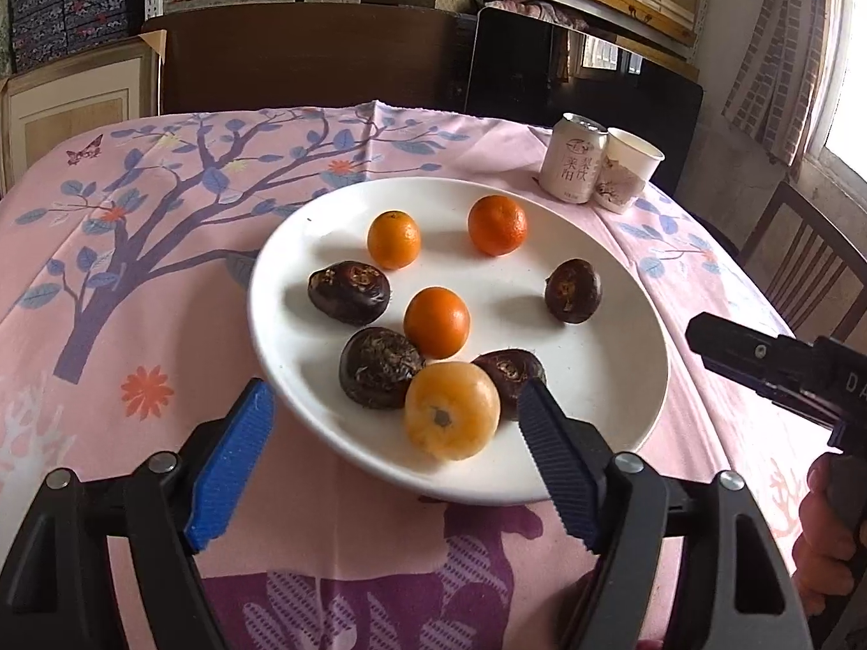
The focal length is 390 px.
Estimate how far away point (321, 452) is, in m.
0.170
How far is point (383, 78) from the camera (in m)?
0.994
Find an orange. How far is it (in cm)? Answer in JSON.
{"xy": [437, 320], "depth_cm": 19.2}
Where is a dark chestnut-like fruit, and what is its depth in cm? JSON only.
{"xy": [380, 363], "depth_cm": 17.5}
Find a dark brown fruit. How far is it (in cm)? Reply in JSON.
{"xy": [571, 288], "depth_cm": 23.5}
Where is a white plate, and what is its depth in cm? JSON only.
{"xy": [607, 366], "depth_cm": 21.9}
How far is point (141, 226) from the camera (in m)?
0.276
